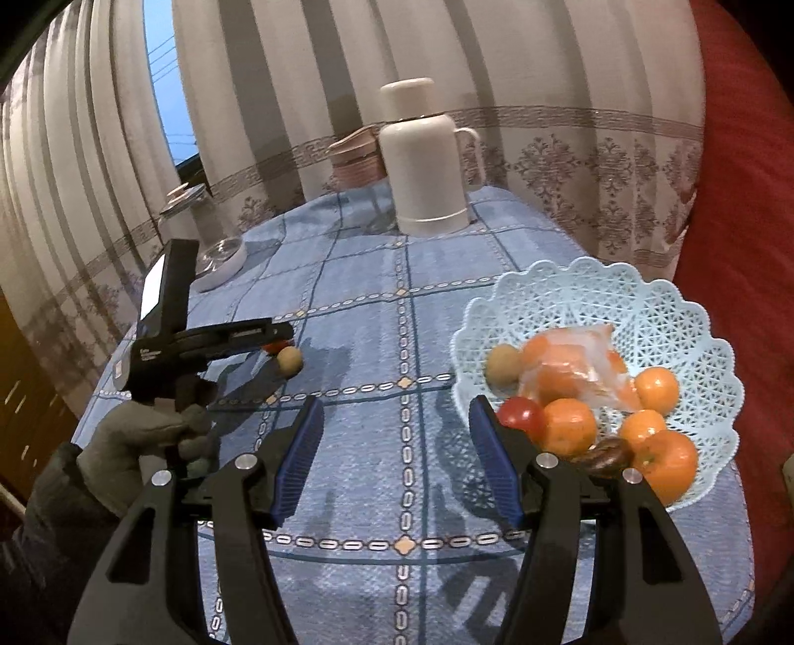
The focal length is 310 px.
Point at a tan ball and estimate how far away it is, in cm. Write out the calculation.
Position in the image: (289, 360)
Edge pixels: (286, 346), (294, 376)
Size in pixels = sqrt((294 - 286)**2 + (376 - 346)**2) = 31 px
Physical size ~ 2.9 cm
Depth = focal length * physical size / size in pixels = 310 * 2.9 / 31 = 29.0 cm
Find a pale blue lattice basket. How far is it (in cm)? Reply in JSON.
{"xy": [645, 308], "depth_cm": 19.5}
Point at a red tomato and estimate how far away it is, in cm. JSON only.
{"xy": [521, 415], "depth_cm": 15.1}
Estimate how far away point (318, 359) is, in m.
0.290
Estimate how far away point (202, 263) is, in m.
0.537
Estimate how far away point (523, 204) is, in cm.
49.3
